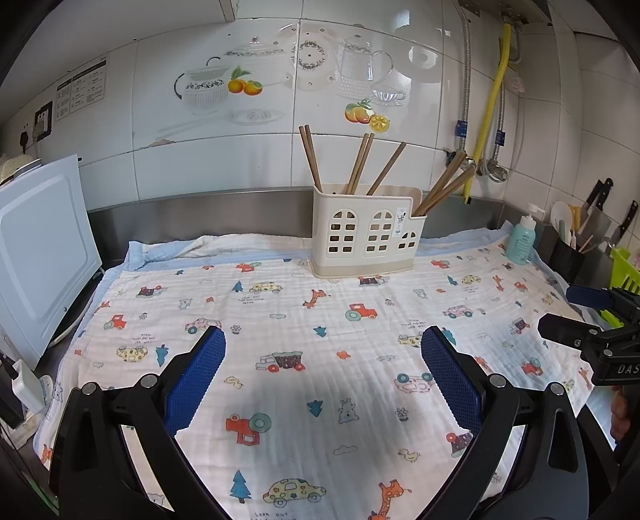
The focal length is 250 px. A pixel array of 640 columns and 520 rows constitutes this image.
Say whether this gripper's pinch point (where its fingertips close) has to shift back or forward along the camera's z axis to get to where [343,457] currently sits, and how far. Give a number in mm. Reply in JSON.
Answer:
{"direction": "forward", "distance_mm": 35}

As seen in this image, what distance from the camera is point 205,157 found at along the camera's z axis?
401 mm

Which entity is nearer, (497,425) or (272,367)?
(497,425)

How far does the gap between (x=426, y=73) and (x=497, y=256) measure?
1.556 feet

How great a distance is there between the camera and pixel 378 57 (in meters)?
0.365

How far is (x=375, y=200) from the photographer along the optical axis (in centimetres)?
34.7

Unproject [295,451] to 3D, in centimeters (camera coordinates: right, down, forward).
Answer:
(-2.4, 17.0, 16.8)

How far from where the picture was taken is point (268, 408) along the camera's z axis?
20.5 cm

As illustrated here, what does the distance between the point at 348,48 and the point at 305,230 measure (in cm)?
39.1

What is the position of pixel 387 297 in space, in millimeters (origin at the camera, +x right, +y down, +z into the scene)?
(99, 60, 367)

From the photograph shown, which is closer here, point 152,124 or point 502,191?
point 152,124

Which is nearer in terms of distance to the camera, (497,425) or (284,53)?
(497,425)

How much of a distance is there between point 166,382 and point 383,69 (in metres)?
0.561

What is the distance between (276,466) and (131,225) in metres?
0.505

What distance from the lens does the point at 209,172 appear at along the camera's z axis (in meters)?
0.418

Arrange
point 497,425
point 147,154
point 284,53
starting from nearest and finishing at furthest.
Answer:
point 497,425 < point 284,53 < point 147,154

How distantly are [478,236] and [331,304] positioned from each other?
51.4 centimetres

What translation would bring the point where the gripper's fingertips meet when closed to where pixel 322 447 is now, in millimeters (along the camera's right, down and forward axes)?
(0, 134, 44)

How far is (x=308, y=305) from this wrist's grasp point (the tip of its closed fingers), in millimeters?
216

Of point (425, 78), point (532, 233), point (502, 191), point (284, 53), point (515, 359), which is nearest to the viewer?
point (515, 359)

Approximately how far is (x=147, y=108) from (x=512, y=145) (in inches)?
36.87

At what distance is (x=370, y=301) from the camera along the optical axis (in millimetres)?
360

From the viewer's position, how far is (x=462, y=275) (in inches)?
17.10

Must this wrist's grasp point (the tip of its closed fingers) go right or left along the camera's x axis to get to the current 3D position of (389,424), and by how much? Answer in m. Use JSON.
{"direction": "right", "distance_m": 0.066}

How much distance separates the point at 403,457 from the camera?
16.2 centimetres

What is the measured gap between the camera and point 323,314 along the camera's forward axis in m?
0.331

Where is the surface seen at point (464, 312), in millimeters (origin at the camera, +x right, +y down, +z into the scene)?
(225, 86, 340)
